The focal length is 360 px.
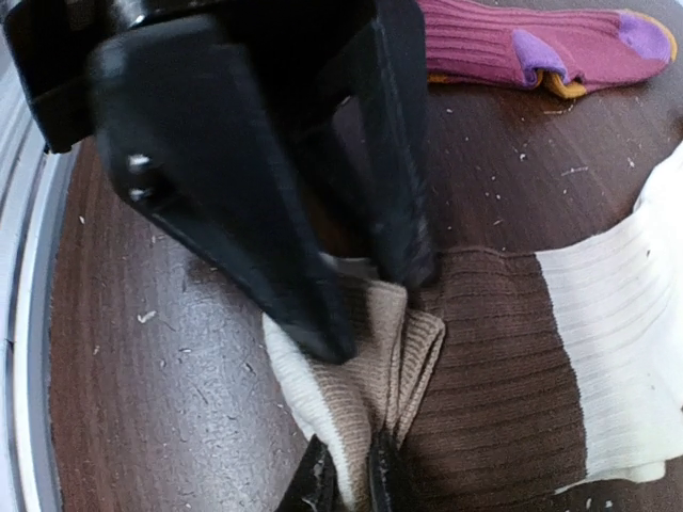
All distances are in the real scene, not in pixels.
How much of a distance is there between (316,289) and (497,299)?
0.241 ft

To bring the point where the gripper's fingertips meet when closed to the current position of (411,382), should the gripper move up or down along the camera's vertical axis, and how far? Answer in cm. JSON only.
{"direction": "up", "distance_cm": 1.8}

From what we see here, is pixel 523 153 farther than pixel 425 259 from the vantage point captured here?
Yes

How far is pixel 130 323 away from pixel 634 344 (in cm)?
18.4

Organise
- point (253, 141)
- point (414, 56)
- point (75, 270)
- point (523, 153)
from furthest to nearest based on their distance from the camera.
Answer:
point (523, 153) → point (75, 270) → point (414, 56) → point (253, 141)

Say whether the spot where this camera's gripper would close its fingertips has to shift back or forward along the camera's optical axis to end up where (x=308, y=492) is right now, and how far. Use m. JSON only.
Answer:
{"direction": "back", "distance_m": 0.028}

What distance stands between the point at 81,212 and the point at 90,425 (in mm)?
94

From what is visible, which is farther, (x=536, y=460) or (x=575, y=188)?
(x=575, y=188)

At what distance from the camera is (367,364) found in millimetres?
95

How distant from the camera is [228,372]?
0.109m

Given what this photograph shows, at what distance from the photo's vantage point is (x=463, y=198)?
0.135m

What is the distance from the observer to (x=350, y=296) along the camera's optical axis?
0.101 m

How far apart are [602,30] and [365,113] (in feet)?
0.794

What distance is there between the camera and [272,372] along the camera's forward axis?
109 millimetres

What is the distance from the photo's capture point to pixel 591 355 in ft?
0.338

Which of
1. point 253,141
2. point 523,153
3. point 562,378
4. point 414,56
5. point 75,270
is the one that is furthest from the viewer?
point 523,153

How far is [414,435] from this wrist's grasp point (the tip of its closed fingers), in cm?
1.9

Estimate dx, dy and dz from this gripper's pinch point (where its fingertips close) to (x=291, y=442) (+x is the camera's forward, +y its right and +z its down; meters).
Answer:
(0.008, -0.018, 0.003)

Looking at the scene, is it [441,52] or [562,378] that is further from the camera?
[441,52]

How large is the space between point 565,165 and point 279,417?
0.513ft

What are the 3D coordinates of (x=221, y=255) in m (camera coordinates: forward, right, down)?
(0.067, -0.024, 0.000)

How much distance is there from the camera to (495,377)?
10.3 cm

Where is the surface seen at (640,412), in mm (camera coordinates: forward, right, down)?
(88, 101, 55)

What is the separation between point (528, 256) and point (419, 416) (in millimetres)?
71

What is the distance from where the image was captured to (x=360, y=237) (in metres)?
0.111

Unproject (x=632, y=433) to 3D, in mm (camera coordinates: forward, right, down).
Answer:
(86, 97, 61)

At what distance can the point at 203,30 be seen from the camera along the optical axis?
44 mm
